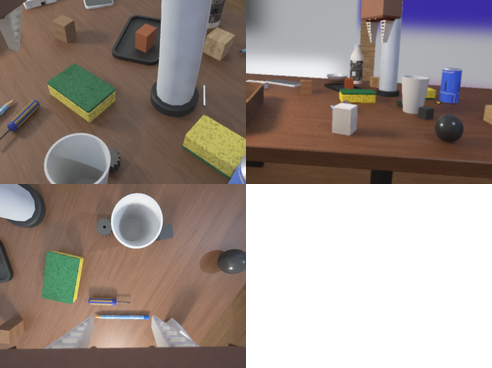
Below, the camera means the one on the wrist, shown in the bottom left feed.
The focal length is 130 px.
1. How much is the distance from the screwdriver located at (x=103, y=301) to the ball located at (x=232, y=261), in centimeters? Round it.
30cm
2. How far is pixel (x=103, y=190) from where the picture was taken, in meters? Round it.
0.28m
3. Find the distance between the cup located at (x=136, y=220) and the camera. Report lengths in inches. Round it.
12in
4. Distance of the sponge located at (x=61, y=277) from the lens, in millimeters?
290mm
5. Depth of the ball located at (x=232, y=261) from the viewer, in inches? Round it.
11in
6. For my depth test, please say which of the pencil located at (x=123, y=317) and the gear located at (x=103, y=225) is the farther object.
the pencil
